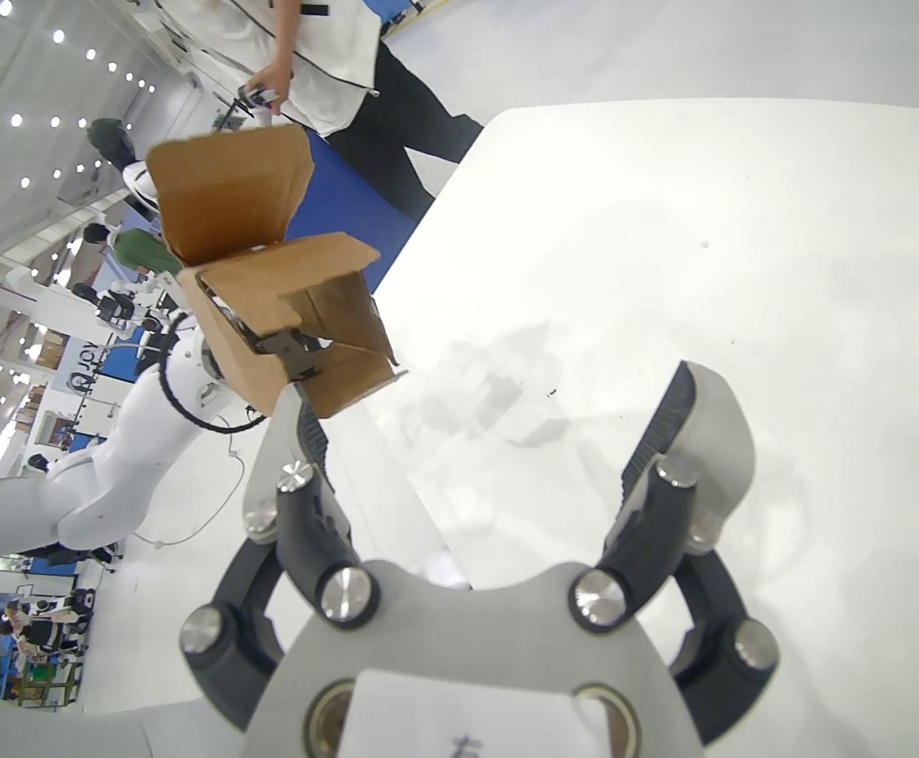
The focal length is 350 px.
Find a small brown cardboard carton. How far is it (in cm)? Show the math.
Position in the image: (231, 193)
Edge pixels: (216, 134), (343, 408)
Size in pixels = sqrt((343 - 216)**2 + (408 - 134)**2) = 302 px
True size ~ 15.7 cm
Depth = focal length * true size / size in pixels = 350 * 15.7 / 302 = 18.2 cm
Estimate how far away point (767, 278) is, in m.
0.293
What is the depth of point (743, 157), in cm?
34.0
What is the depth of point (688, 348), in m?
0.312
